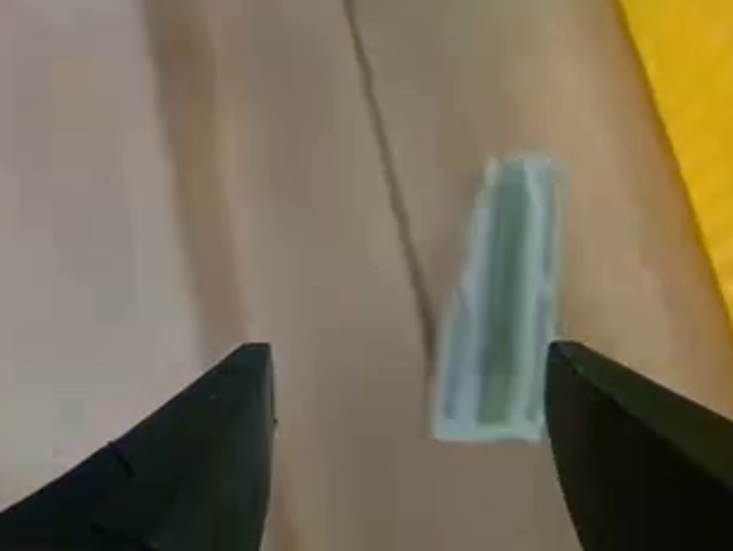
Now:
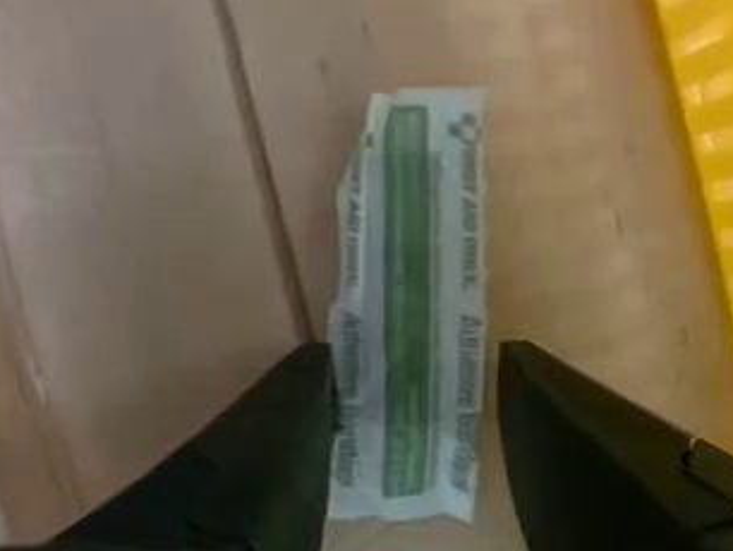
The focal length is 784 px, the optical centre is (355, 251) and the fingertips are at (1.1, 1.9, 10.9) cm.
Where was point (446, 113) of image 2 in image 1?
[537, 167]
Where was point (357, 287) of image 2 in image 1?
[472, 272]
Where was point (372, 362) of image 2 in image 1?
[476, 331]
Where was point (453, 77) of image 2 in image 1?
[537, 151]
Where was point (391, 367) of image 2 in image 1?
[489, 337]
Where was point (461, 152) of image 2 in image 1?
[545, 191]
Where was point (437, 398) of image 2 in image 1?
[518, 358]
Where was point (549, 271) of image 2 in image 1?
[598, 283]
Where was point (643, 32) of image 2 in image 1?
[656, 129]
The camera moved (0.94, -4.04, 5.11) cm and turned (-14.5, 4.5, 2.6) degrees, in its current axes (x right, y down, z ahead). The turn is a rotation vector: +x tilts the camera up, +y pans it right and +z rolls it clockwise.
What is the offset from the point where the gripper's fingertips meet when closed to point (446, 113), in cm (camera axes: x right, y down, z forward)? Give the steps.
Same point in image 1: (537, 167)
Lens distortion: small
With the camera's turn undone = (537, 167) rotated by (14.5, -4.5, -2.6) degrees = (473, -48)
Disparity in y = -48 - 113 = -161 px
Pixels from centre = -48 - 251 = -299 px
Depth = (focal length * move down - pixels from centre * move ahead) / disparity = (784 * (-4.04) - (-299) * 5.11) / (-161) = (-3167.36 - (-1527.89)) / (-161) = -1639.47 / (-161) = 10.2 cm
Right of the camera = (x - centre x) * depth / focal length = (446 - 355) * 10.2 / 784 = 1.2 cm
Down from the camera = (y - centre y) * depth / focal length = (113 - 251) * 10.2 / 784 = -1.8 cm
From the fingertips = (right, down, depth) - fingertips = (1.2, -1.8, 10.2) - (1.1, 1.9, 10.9) = (0.1, -3.7, -0.7) cm
Between the fingers? no
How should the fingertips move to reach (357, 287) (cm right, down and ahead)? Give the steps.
Same point in image 1: (472, 272)
Lens distortion: small
With the camera's turn undone = (472, 272) rotated by (14.5, -4.5, -2.6) degrees = (408, 67)
Disparity in y = 67 - 287 = -220 px
Pixels from centre = 67 - 251 = -184 px
Depth = (focal length * move down - pixels from centre * move ahead) / disparity = (784 * (-4.04) - (-184) * 5.11) / (-220) = (-3167.36 - (-940.24)) / (-220) = -2227.12 / (-220) = 10.1 cm
Right of the camera = (x - centre x) * depth / focal length = (357 - 355) * 10.1 / 784 = 0.0 cm
Down from the camera = (y - centre y) * depth / focal length = (287 - 251) * 10.1 / 784 = 0.5 cm
From the fingertips = (right, down, depth) - fingertips = (0.0, 0.5, 10.1) - (1.1, 1.9, 10.9) = (-1.1, -1.4, -0.8) cm
Between the fingers? maybe
